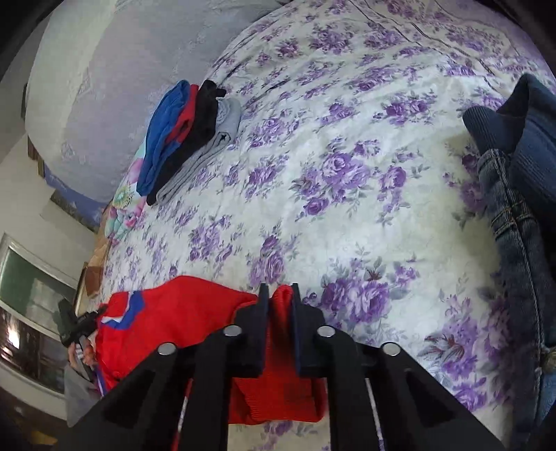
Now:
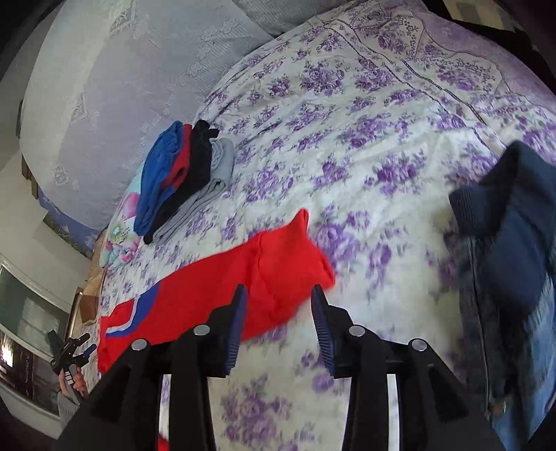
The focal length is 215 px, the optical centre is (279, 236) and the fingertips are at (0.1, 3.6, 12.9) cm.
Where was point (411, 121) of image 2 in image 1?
[420, 68]
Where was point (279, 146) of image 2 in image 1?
[286, 97]
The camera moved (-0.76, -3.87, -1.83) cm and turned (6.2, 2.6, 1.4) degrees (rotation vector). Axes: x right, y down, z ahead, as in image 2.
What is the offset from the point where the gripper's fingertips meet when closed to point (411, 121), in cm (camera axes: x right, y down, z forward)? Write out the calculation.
Match in image 1: (420, 68)
Lens distortion: too large to triangulate
Estimated depth: about 18.1 cm
Right of the camera: about 14.8 cm
Down from the camera: about -12.9 cm
Offset = (right, down, depth) - fingertips = (14.8, -12.9, 18.1) - (0.1, 3.6, 12.9) = (14.7, -16.5, 5.2) cm
If I closed now, would that point be between the fingertips? no
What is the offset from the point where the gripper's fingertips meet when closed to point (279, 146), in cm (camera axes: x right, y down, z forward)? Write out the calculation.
Match in image 1: (286, 97)
Lens distortion: too large to triangulate
Estimated depth: about 32.2 cm
Right of the camera: about 0.0 cm
Down from the camera: about -14.5 cm
Offset = (right, down, depth) - fingertips = (0.0, -14.5, 32.2) - (0.1, 3.6, 12.9) = (-0.1, -18.1, 19.3) cm
If I closed now, would that point be between the fingertips? no
